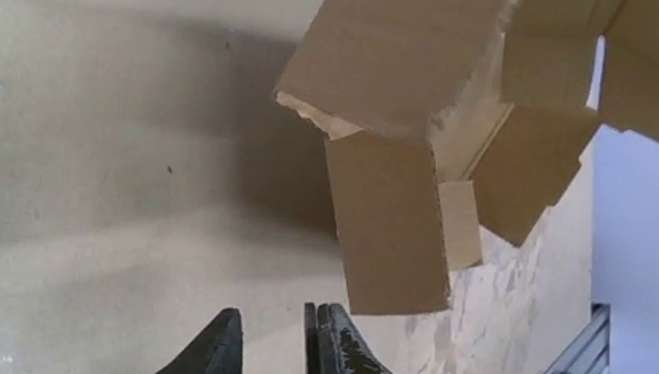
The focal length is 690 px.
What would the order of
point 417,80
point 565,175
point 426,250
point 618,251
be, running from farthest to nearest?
point 618,251
point 565,175
point 426,250
point 417,80

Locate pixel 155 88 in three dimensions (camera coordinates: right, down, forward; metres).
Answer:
(-0.053, -0.030, 0.208)

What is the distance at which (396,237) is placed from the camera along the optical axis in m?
0.170

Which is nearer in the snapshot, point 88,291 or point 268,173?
point 88,291

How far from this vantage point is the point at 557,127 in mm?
356

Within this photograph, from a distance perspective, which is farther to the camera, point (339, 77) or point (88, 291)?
point (88, 291)

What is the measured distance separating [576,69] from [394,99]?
240 millimetres

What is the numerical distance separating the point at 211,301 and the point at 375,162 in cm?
9.2

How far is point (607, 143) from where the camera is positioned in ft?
2.545

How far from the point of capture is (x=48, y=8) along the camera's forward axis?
17.6cm

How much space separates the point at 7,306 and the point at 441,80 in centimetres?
12.1

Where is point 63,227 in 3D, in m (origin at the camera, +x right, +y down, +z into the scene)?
(-0.071, 0.011, 0.181)

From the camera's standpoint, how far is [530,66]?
33.6 centimetres

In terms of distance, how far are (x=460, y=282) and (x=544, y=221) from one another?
0.189 meters

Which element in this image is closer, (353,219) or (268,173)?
(353,219)

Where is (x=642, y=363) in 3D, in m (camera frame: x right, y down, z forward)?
(0.356, 0.201, 0.778)

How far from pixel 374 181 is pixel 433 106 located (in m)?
0.056

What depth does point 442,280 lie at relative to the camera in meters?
0.168

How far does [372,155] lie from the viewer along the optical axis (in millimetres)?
169

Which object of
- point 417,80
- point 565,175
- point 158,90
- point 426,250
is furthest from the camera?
point 565,175

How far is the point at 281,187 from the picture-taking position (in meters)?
0.264

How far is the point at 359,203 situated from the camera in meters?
0.171
